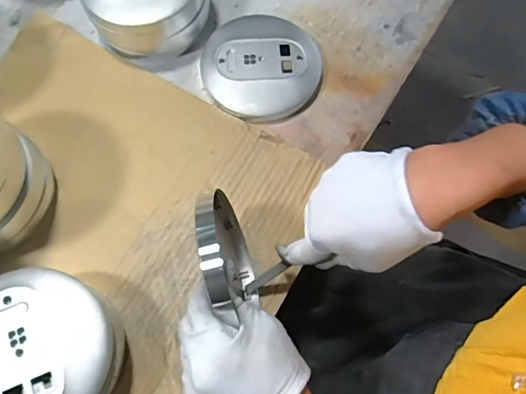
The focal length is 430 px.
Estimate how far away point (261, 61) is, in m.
0.484
